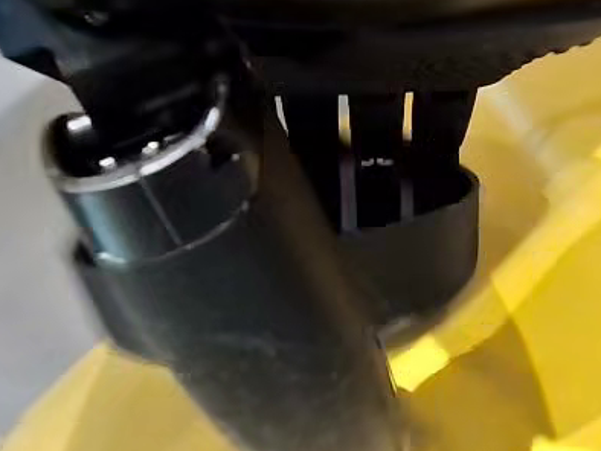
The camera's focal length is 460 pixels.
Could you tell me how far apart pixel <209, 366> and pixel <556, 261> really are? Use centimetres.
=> 10.1 cm
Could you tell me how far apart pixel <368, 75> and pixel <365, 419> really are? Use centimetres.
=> 5.5 cm
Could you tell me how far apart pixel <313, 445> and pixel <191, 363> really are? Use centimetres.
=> 2.6 cm
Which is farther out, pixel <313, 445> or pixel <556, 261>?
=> pixel <556, 261>
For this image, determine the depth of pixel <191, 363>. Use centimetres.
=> 6.7 cm
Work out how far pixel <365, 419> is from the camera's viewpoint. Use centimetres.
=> 7.7 cm
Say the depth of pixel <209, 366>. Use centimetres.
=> 6.7 cm
